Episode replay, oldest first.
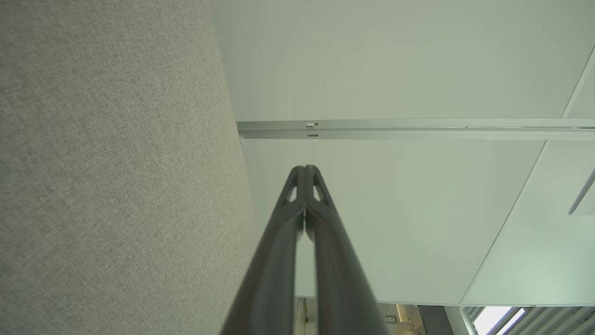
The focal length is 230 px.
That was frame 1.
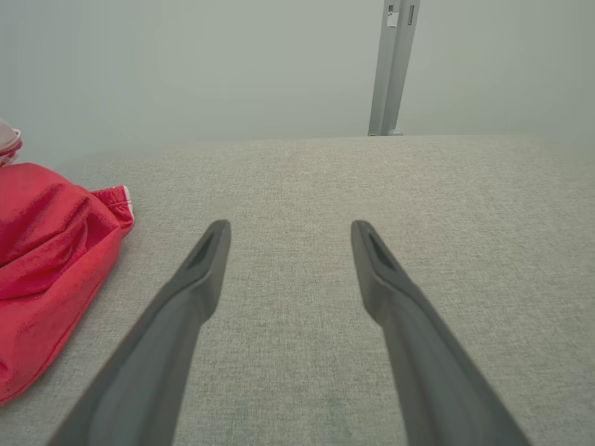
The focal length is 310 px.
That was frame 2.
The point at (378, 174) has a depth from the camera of 12.6 inches.
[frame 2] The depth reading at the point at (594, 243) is 9.5 inches.
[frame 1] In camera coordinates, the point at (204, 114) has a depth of 10.7 inches.
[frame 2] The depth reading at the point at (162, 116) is 25.2 inches.
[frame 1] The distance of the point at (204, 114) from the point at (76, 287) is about 7.8 inches.
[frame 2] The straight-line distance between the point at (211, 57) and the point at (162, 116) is 6.8 inches.
